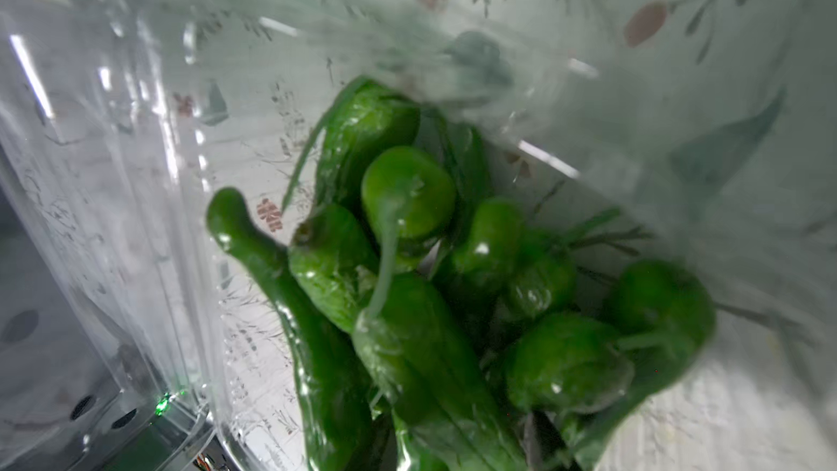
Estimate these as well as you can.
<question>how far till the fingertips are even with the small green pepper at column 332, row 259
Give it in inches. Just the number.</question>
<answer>0.4</answer>
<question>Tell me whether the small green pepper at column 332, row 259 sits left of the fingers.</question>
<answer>Yes.</answer>
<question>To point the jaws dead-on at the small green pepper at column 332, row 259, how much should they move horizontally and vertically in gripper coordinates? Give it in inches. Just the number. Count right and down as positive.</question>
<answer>[-1.2, -1.7]</answer>
